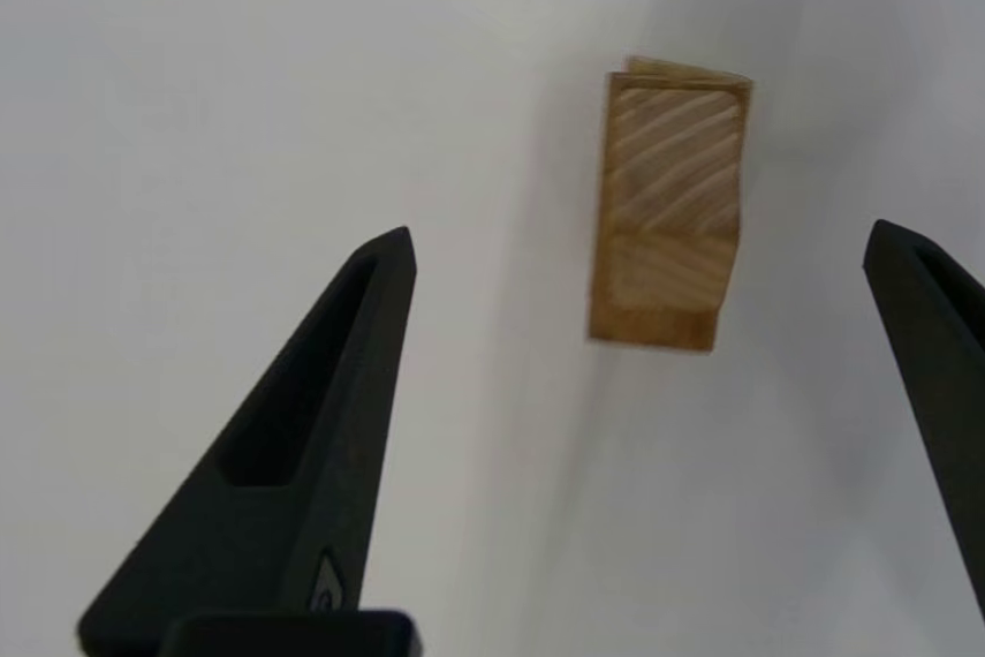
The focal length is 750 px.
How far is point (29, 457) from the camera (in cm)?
24.0
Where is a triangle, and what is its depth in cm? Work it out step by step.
Position in the image: (674, 187)
Edge pixels: (598, 199), (740, 211)
Size in the image = √((740 - 598)² + (211 - 199)²) = 143 px
Actual size ≈ 2.9 cm
Depth = focal length × actual size / size in the image = 750 × 2.9 / 143 = 15.2 cm
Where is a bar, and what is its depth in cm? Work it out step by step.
Position in the image: (653, 324)
Edge pixels: (598, 199), (740, 211)
Size in the image = √((740 - 598)² + (211 - 199)²) = 143 px
Actual size ≈ 2.9 cm
Depth = focal length × actual size / size in the image = 750 × 2.9 / 143 = 15.2 cm
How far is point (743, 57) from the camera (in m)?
0.190
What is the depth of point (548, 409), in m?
0.225
